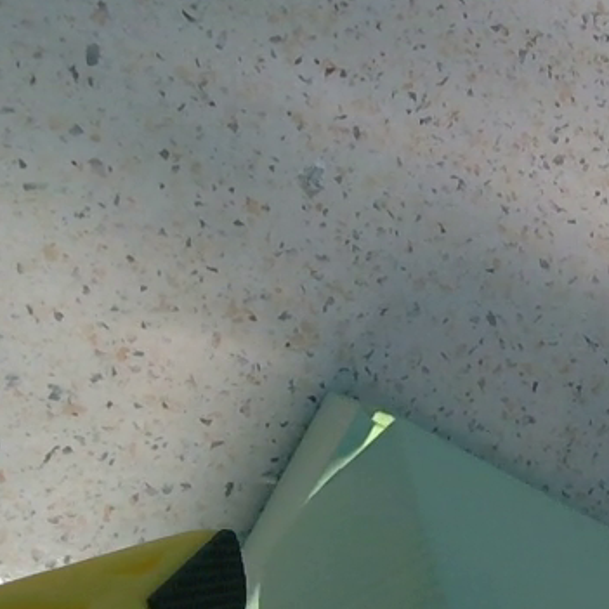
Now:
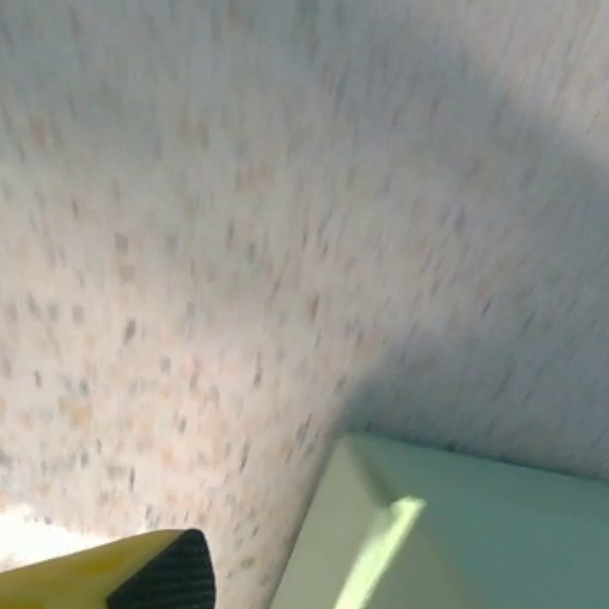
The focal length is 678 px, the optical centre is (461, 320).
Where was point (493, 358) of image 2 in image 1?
[556, 425]
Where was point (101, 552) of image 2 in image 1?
on the gripper
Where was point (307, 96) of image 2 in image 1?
[336, 255]
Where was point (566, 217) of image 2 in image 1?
[594, 283]
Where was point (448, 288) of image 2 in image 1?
[498, 377]
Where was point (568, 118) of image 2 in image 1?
[573, 197]
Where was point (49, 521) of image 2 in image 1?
out of view
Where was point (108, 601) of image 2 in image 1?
on the gripper
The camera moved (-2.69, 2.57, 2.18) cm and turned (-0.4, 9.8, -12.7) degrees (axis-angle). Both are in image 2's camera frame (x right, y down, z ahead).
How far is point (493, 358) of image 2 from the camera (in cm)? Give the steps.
Match in image 1: (556, 425)
Lens distortion: small
With the camera's turn undone = (556, 425) rotated by (0.4, -9.8, 12.7) degrees = (416, 425)
Parallax in x = 416 - 493 = -77 px
Pixels from centre = 416 - 461 = -45 px
Depth = (focal length * move right - pixels from centre * move ahead) / parallax = (678 * (-2.69) - (-45) * 2.18) / (-77) = (-1823.82 - (-98.1)) / (-77) = -1725.72 / (-77) = 22.4 cm
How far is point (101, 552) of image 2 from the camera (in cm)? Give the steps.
Match in image 1: it moves with the camera, so can't triangulate
Estimated depth ~ 8.1 cm
